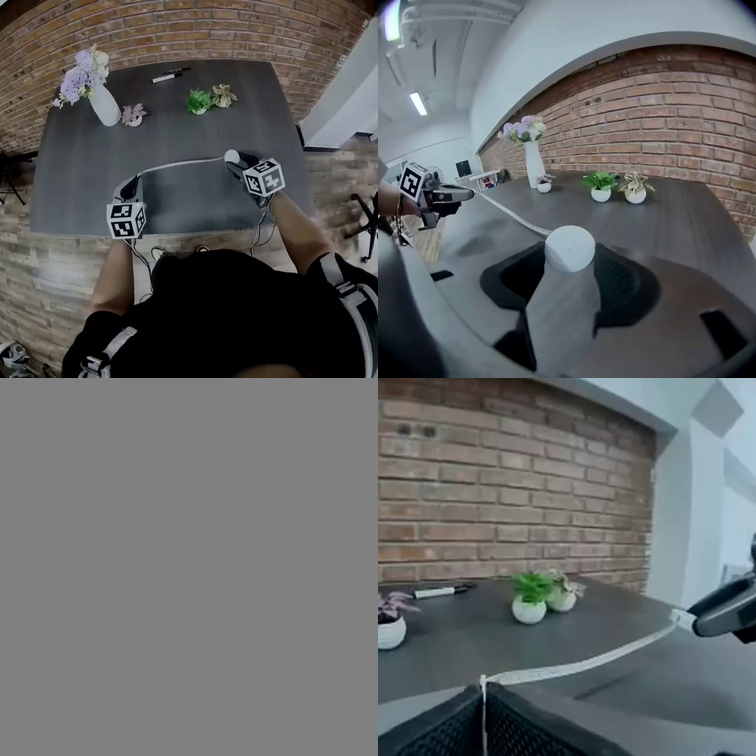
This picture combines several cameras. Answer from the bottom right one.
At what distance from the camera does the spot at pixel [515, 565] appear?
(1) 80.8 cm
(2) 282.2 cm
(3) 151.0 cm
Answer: 1
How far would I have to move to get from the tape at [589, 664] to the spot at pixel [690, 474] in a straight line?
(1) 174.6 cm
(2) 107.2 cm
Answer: 2
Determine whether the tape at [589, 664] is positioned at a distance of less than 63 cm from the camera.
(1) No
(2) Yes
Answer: 2
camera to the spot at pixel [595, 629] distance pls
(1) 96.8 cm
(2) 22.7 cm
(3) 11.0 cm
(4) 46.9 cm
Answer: 4
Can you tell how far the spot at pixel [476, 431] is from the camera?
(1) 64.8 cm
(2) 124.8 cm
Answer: 1
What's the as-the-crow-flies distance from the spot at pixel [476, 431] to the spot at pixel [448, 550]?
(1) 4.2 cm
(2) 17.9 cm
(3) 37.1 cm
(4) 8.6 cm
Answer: 3
